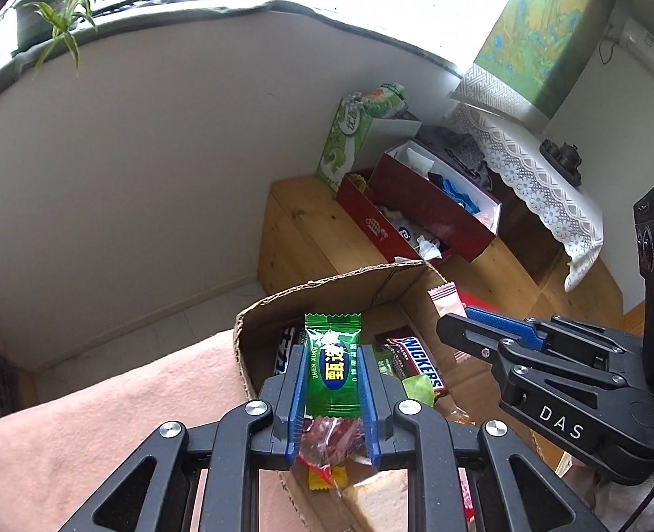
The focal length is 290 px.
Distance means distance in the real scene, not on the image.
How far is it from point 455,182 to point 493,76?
0.524 meters

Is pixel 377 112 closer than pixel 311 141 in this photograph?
Yes

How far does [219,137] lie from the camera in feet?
1.680

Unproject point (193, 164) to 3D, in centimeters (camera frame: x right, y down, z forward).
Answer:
(-27.8, -21.4, 52.5)

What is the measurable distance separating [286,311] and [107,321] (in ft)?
2.681

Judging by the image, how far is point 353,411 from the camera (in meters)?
0.110

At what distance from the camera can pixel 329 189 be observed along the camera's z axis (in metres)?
0.759

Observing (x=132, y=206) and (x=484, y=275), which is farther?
(x=484, y=275)

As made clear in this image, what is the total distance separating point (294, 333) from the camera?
196 millimetres

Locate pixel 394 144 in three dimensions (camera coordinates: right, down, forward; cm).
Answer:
(17.2, -31.6, 68.1)

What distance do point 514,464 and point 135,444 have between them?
0.221 m

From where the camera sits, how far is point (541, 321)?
13.7 centimetres

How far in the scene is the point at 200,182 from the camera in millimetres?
573

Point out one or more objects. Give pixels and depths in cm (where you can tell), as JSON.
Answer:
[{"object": "pink cloth-covered table", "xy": [106, 436]}, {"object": "open cardboard box", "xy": [320, 287], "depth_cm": 19.0}, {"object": "green candy packet", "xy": [333, 366], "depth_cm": 11.5}]

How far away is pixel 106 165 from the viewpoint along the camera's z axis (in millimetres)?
384

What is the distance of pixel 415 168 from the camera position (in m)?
0.660

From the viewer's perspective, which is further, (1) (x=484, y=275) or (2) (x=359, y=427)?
(1) (x=484, y=275)

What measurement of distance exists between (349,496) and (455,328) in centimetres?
12.7
